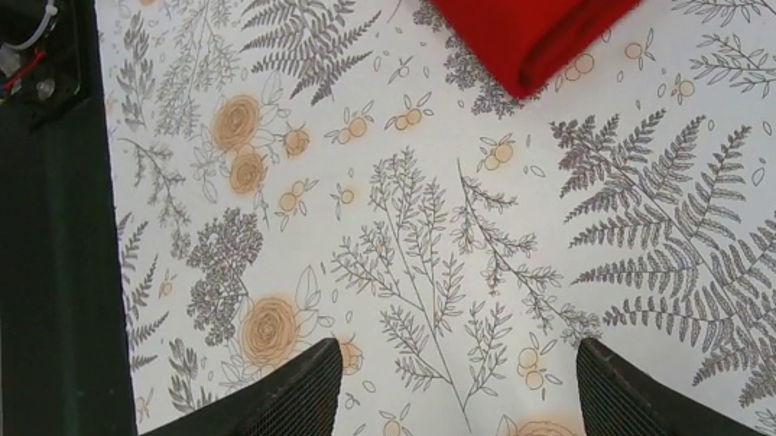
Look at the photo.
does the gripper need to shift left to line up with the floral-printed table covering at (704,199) nope
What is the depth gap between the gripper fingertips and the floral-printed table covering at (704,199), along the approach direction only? 0.104 m or so.
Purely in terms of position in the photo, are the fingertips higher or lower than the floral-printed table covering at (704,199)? In the photo, the fingertips appear lower than the floral-printed table covering at (704,199).
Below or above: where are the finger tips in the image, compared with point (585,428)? The finger tips appear above point (585,428) in the image.
